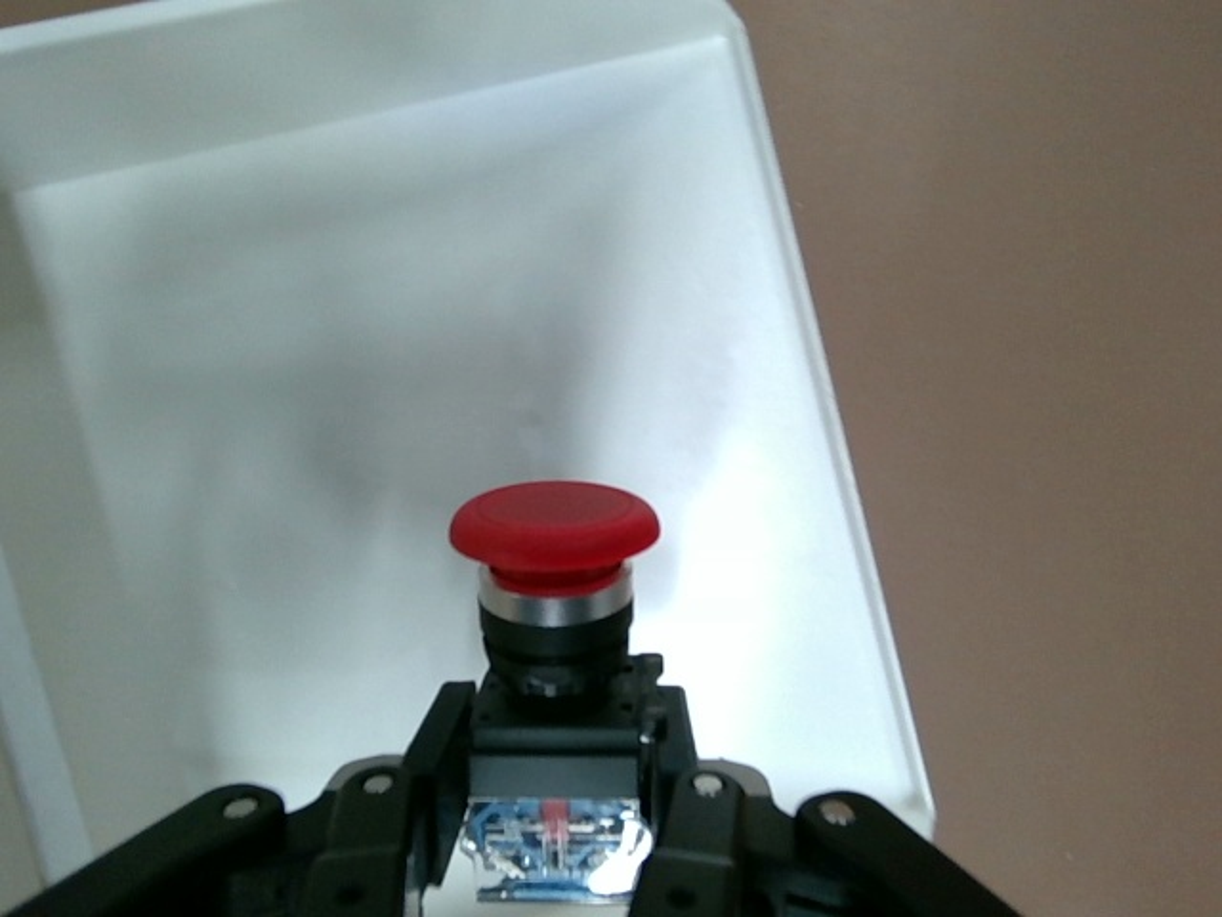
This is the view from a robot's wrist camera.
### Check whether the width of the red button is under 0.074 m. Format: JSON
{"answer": true}

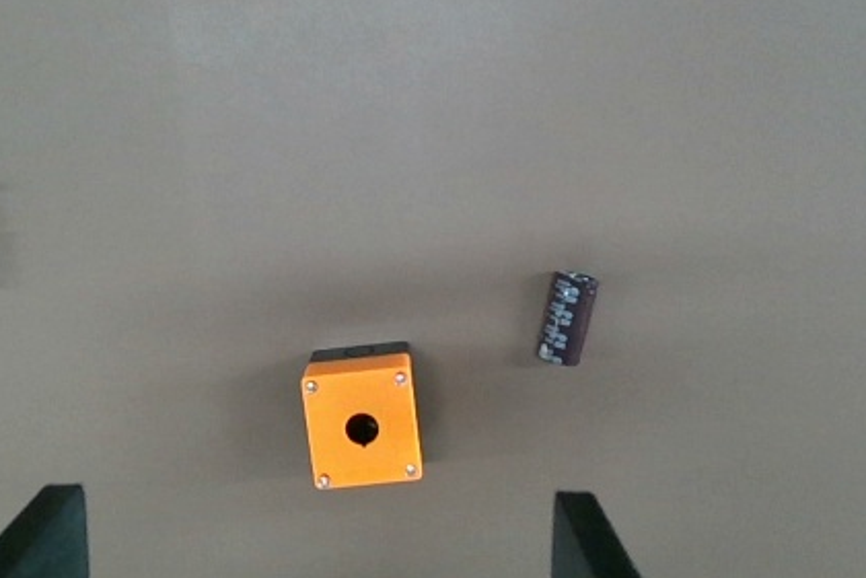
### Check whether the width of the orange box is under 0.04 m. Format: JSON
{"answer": false}

